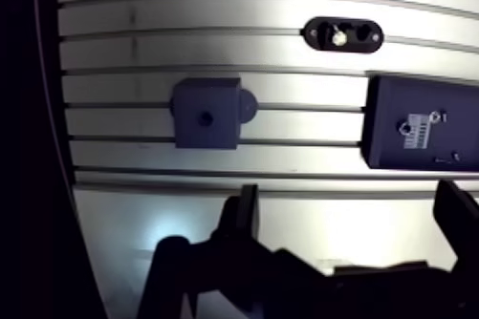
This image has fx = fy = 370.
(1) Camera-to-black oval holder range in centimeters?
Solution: 44.9 cm
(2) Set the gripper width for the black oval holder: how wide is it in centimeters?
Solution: 4.4 cm
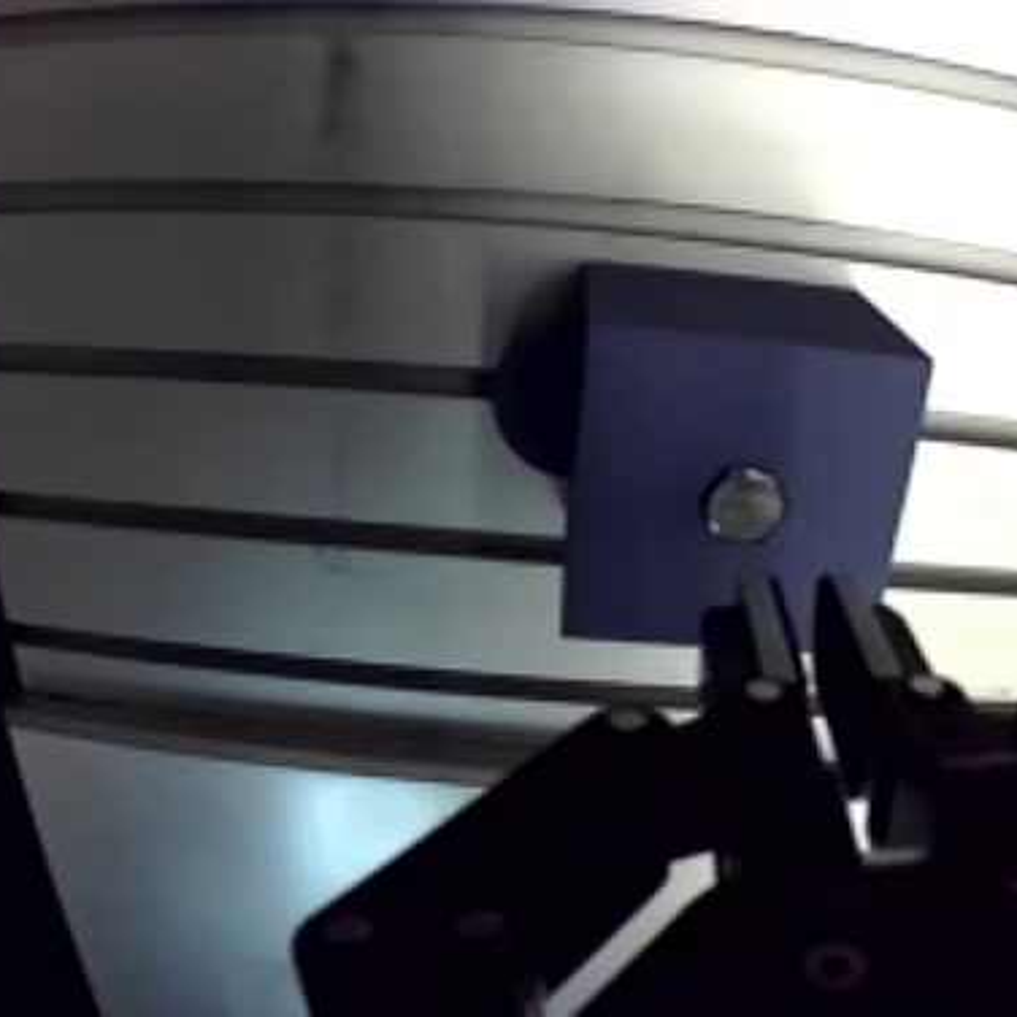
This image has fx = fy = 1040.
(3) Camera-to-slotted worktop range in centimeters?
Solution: 27.2 cm
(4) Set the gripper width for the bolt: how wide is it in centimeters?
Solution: 1.7 cm
